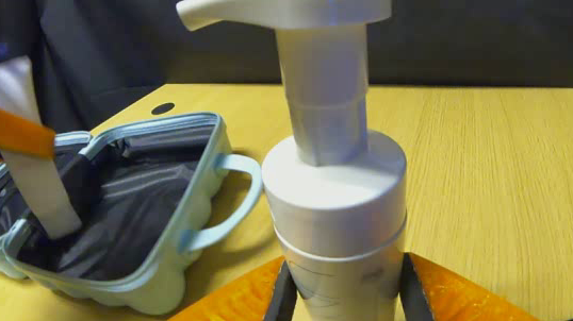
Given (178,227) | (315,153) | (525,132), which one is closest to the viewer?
(315,153)

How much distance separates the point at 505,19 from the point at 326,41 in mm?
538

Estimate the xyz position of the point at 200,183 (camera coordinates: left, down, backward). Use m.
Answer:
(0.095, 0.030, -0.369)

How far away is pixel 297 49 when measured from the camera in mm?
73

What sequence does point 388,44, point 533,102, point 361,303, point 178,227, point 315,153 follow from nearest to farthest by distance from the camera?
1. point 315,153
2. point 361,303
3. point 178,227
4. point 533,102
5. point 388,44

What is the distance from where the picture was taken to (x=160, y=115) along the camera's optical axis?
0.734m

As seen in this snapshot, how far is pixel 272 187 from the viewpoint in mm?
95

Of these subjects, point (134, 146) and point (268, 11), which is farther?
point (134, 146)

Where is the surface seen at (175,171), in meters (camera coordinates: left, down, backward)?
(0.164, 0.022, -0.483)

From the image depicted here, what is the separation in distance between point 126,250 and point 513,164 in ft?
1.582

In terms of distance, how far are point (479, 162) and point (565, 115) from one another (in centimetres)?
19.7

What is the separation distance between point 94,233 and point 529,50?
0.736 metres

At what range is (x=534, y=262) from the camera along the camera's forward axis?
0.765 feet

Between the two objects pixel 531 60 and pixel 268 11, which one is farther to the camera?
pixel 531 60

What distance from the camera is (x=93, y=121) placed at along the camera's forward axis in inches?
42.05

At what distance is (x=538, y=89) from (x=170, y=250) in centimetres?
60.9

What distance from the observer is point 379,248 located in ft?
0.322

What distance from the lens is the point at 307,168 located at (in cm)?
9.4

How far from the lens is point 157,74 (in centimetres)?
84.7

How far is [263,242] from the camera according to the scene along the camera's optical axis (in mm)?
352

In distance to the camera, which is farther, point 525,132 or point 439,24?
point 439,24

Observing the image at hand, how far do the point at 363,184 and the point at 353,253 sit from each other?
1.03 inches

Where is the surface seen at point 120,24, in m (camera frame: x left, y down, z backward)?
(0.462, -0.382, -0.768)
